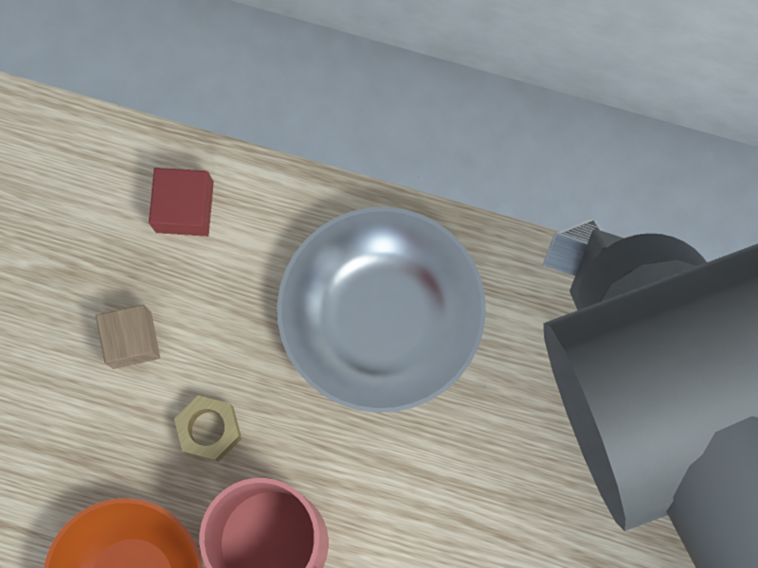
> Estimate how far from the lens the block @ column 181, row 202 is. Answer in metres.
1.180
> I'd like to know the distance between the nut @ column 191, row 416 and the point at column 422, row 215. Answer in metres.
0.203
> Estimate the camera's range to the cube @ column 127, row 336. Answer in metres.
1.166
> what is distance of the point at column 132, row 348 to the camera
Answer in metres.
1.164
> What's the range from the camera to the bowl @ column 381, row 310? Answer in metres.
1.193
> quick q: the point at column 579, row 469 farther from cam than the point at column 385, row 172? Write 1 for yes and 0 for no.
0
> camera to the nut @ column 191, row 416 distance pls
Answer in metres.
1.168
